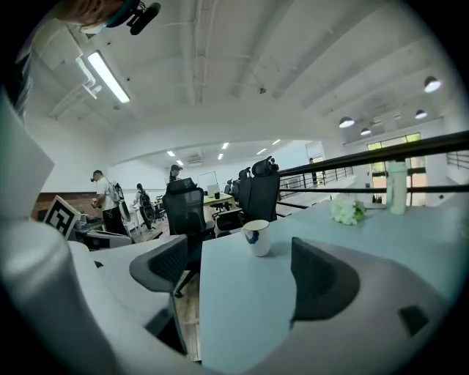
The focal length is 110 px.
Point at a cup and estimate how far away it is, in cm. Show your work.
Position in the image: (256, 232)
Endpoints: (245, 239), (270, 237)
Span in pixels = sqrt((270 - 245)^2 + (239 - 237)^2) = 25 px
Physical span: about 6.7 cm
Depth = focal length * physical span / span in pixels = 110 * 6.7 / 25 = 29.5 cm
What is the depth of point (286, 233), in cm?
37.9
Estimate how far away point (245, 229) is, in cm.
29.7
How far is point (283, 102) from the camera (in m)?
3.304
